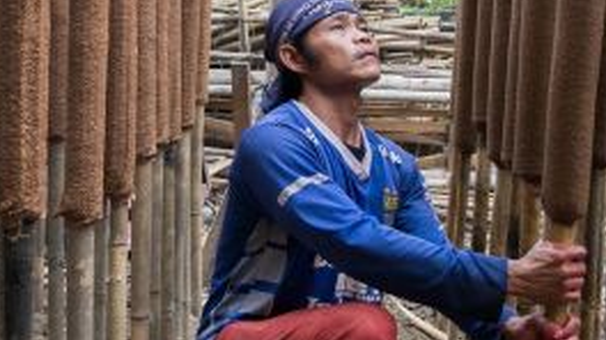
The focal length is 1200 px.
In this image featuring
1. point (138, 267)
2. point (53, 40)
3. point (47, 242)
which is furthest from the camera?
point (47, 242)

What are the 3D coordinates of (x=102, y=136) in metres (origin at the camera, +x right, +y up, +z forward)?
(-0.34, 0.06, 2.00)

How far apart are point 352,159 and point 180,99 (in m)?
0.70

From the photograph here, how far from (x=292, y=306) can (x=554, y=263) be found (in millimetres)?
876

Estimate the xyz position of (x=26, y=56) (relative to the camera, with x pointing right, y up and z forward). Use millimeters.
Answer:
(-400, 165, 1718)

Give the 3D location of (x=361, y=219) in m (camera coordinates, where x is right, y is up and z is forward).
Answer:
(0.12, -0.11, 2.60)

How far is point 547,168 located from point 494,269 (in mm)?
325

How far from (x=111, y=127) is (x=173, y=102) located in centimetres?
103

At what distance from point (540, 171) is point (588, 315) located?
0.73 meters

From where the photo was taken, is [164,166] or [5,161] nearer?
[5,161]

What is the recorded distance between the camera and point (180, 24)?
3.35 meters

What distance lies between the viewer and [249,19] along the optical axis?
867cm

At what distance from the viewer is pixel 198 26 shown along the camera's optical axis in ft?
11.8

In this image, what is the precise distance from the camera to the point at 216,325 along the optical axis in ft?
9.63

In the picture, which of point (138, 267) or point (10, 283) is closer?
point (10, 283)

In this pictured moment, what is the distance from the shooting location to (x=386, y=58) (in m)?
8.96

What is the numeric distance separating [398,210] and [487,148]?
0.29 meters

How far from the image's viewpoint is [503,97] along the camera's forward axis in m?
3.00

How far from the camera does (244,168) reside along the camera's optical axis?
111 inches

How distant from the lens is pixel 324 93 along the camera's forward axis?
294 centimetres

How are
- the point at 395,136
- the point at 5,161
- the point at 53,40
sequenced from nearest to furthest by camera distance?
the point at 5,161 → the point at 53,40 → the point at 395,136

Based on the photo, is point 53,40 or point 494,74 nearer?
point 53,40

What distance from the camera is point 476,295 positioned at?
244 centimetres
